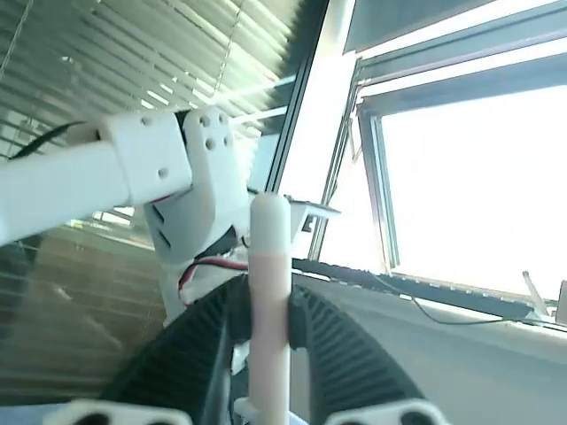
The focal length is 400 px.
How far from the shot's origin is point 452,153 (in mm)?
915

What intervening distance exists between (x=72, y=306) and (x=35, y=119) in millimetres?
304

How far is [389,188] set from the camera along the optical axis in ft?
3.544

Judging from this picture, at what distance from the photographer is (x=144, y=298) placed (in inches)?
28.85

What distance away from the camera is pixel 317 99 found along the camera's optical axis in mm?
929

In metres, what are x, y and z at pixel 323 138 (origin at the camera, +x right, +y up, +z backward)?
(0.071, 0.178, -0.954)

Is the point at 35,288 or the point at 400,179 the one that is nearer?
the point at 35,288

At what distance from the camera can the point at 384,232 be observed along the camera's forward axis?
1.087 m

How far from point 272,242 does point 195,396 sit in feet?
0.162

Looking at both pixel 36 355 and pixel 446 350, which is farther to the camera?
pixel 36 355

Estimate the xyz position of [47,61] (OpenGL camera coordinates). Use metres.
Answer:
(-0.383, 0.235, -0.620)

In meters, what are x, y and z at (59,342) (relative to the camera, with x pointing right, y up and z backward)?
(-0.378, -0.209, -0.646)

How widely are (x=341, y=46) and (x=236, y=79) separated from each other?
0.953ft

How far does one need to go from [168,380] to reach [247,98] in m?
0.840

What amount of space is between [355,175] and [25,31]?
0.746m

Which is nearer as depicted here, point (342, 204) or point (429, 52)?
point (429, 52)

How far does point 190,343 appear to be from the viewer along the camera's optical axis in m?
0.097

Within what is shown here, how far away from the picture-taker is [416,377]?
533 mm

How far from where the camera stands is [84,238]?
0.665 metres

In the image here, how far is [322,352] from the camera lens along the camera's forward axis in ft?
0.314

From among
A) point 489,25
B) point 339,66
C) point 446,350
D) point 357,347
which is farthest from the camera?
point 339,66

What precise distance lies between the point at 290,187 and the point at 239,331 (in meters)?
0.763

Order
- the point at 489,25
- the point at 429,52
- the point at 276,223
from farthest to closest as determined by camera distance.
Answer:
the point at 429,52 → the point at 489,25 → the point at 276,223
